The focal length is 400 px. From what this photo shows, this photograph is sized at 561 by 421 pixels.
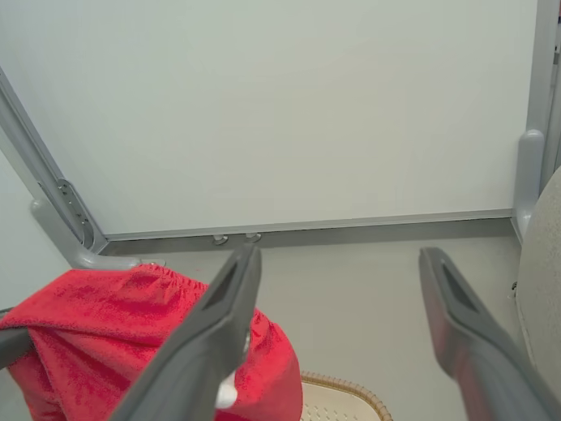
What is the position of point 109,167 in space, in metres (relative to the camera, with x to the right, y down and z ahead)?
(-0.363, -0.091, 0.897)

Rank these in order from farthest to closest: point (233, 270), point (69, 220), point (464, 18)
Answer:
1. point (69, 220)
2. point (464, 18)
3. point (233, 270)

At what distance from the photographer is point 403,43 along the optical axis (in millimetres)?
613

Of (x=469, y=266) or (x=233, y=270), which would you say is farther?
(x=469, y=266)

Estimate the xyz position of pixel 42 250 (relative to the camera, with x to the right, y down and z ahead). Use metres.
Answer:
(-0.474, 0.081, 0.840)

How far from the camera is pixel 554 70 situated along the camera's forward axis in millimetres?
581

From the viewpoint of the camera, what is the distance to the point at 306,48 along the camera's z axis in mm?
656

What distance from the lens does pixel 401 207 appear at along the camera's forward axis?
0.769 m

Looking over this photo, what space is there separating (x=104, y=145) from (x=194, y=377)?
0.879 m

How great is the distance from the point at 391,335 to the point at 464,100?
1.337 feet

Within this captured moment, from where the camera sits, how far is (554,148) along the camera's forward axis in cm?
62.5

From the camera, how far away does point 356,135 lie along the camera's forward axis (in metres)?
0.714

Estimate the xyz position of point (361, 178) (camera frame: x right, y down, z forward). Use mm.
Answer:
(157, -61, 760)

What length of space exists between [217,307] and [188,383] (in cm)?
2.0

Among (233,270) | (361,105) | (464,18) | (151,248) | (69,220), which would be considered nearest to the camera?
(233,270)

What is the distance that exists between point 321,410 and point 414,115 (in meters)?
0.486

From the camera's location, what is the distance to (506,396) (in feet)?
0.202

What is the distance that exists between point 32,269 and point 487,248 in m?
0.893

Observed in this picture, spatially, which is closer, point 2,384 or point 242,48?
point 242,48

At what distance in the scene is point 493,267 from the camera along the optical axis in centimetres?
69.8

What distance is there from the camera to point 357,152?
2.398 ft

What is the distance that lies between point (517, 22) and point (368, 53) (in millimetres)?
224
